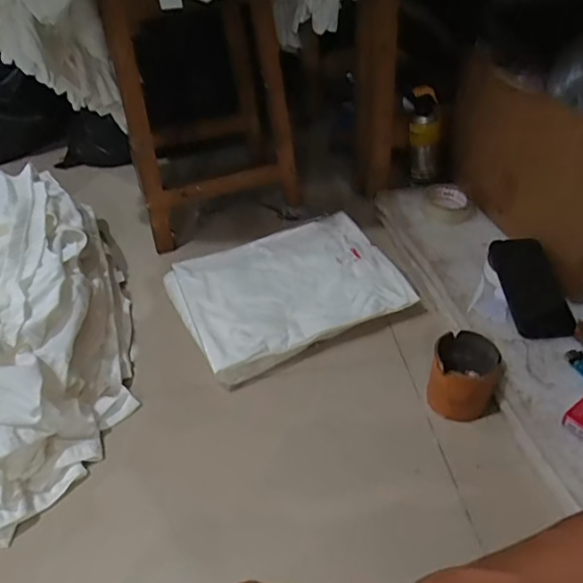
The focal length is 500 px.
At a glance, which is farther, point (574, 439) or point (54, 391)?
point (54, 391)

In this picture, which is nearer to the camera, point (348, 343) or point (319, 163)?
point (348, 343)

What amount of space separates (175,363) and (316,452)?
0.28m

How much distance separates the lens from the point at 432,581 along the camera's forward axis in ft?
1.05

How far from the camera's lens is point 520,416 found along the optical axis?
622 millimetres

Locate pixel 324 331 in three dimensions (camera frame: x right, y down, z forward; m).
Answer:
(0.052, 0.062, 0.780)

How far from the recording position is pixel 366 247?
2.939ft

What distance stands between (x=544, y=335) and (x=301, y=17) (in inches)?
25.63

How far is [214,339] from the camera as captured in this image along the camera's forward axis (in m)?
0.76

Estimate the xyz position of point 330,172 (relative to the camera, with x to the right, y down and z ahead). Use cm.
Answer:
(10.1, -30.9, 129.8)

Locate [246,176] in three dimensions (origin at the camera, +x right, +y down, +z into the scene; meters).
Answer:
(-0.093, -0.238, 1.030)

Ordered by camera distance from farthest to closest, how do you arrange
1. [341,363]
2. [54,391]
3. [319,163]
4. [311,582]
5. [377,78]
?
1. [319,163]
2. [377,78]
3. [341,363]
4. [54,391]
5. [311,582]

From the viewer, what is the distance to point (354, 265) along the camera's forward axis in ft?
2.81

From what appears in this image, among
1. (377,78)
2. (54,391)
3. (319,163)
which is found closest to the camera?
(54,391)

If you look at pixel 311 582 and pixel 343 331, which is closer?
pixel 311 582

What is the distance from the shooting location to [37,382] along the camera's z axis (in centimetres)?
62.5

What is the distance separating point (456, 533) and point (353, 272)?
0.42 metres

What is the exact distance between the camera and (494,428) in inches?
26.96

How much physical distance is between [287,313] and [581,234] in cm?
46.9

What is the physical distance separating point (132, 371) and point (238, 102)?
72.7 cm

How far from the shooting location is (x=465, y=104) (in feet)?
2.64

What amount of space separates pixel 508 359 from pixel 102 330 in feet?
2.00

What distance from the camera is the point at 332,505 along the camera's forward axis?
616 mm
